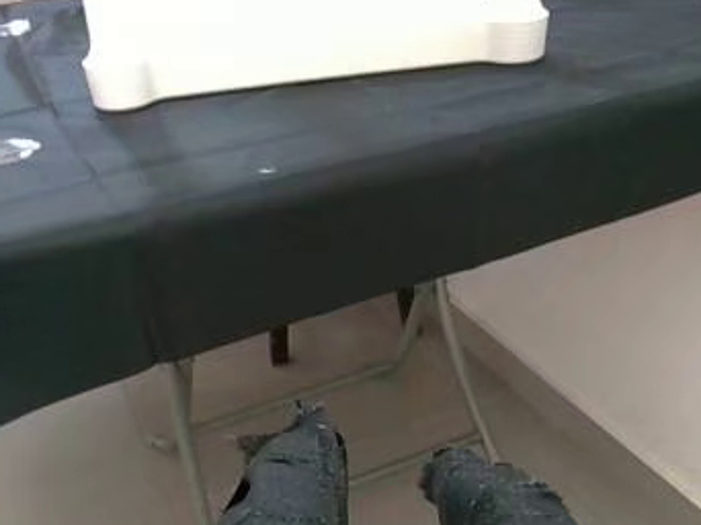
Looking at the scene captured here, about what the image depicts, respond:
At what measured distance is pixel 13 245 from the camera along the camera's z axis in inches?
17.52

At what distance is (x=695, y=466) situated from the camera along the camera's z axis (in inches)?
41.92

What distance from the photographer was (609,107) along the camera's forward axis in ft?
1.919

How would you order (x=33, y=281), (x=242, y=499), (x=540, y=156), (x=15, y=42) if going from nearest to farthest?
(x=242, y=499) < (x=33, y=281) < (x=540, y=156) < (x=15, y=42)

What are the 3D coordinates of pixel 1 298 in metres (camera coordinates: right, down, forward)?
(-0.184, 0.019, 0.440)

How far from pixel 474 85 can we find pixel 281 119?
0.151 meters

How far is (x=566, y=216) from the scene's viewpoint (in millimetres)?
587

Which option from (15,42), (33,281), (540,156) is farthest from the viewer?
(15,42)

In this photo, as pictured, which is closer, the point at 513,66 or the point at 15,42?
the point at 513,66

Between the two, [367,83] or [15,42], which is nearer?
[367,83]

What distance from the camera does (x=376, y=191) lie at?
514mm

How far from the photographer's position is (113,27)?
64.4 cm

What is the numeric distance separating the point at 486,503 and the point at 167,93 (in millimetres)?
626

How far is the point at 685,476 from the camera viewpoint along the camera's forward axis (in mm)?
1087

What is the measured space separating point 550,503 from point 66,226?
41.8cm

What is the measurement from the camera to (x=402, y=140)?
1.786 feet

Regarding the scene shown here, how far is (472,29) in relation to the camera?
2.281ft

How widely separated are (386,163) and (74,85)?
1.115 feet

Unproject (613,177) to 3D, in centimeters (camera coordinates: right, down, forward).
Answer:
(18.2, -5.8, 59.2)

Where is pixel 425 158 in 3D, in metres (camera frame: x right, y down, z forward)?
(0.046, -0.063, 0.527)

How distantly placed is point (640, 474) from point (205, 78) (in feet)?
2.717

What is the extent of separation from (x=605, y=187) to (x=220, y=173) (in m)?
0.266

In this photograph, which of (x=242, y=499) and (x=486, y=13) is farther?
(x=486, y=13)
